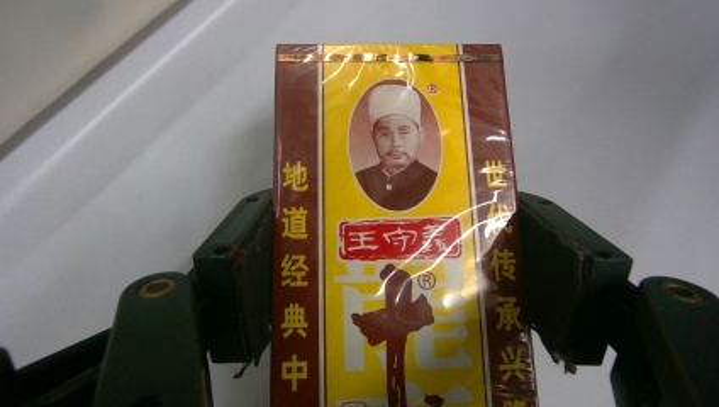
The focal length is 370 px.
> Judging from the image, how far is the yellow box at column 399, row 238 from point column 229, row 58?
10.3 cm.
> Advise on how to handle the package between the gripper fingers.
Hold it by its opposite sides with gentle, even pressure so it doesn't get crushed or slip.
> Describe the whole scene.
A yellow and brown box with Chinese writing and a portrait of a man in a pale hat sits between dark gripper fingers. It is wrapped in shiny clear film, and the background is a plain pale surface.
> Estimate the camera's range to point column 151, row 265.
11.2 cm.
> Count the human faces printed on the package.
Just one.
